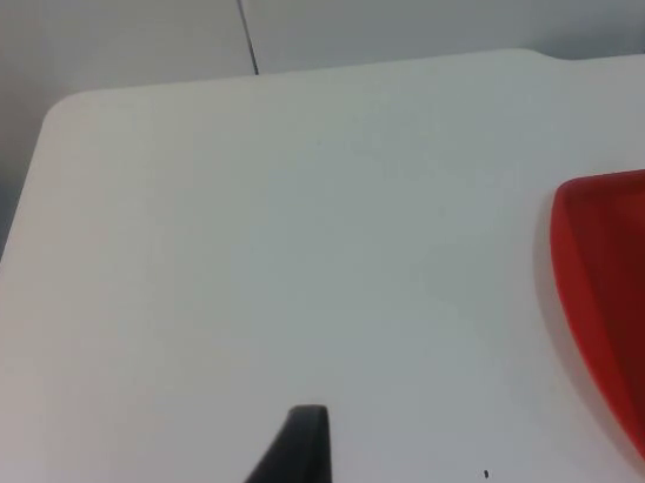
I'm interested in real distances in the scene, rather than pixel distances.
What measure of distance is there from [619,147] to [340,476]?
1.235ft

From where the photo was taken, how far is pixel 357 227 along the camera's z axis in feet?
1.98

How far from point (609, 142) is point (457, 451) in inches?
12.66

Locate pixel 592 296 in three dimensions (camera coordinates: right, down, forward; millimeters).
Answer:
(191, 39, 506)

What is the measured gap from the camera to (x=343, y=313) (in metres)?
0.55

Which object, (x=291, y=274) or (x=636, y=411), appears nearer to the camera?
(x=636, y=411)

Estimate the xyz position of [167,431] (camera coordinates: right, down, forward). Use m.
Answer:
(-0.107, 0.133, 0.505)

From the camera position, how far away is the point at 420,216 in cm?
60.3

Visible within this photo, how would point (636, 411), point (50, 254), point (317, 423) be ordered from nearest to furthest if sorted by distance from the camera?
point (317, 423)
point (636, 411)
point (50, 254)

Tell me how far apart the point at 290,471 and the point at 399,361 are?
0.43 metres

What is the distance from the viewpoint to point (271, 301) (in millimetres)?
565

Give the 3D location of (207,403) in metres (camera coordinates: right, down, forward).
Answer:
(-0.082, 0.116, 0.516)

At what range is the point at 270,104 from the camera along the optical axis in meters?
0.71

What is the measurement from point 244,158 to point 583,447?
0.38m

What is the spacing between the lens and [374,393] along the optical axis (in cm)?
50.5

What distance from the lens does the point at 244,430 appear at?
499 millimetres

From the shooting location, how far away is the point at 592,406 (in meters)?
0.48

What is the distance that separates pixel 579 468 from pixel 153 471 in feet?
0.92

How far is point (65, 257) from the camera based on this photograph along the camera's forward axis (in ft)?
2.03

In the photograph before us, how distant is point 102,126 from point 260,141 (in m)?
0.16

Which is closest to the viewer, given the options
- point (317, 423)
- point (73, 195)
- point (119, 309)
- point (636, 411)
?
point (317, 423)

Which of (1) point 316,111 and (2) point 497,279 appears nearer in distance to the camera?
(2) point 497,279

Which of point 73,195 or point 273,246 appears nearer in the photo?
point 273,246
